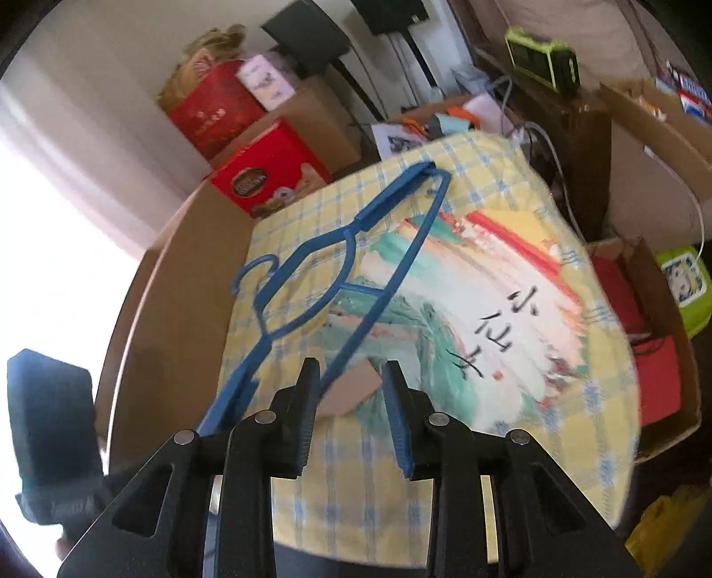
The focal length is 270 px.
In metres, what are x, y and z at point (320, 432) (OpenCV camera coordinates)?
(-0.022, 0.103, 0.185)

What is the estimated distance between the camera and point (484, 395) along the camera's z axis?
0.141 metres

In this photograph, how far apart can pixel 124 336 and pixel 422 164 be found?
522mm

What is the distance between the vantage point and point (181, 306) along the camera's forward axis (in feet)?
0.854

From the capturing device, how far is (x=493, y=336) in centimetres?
15.4

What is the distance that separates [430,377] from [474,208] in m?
0.148

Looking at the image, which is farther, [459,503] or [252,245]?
[252,245]

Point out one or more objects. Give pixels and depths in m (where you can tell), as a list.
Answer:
- hanger (312,276)
- open box (645,334)
- yellow checked tablecloth (512,156): 0.220 m
- picture book (467,303): 0.175 m

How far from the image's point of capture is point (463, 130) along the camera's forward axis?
0.509m

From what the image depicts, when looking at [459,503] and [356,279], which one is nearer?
[459,503]

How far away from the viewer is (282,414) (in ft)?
0.279

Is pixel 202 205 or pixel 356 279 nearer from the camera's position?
pixel 356 279

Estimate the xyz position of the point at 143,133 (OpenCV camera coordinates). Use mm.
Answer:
(-540, -422, 465)

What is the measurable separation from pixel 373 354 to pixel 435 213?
0.446 ft

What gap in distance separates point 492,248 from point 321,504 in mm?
225

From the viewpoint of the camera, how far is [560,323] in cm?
13.2

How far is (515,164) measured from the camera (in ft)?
0.687

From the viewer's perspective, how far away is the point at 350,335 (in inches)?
8.39
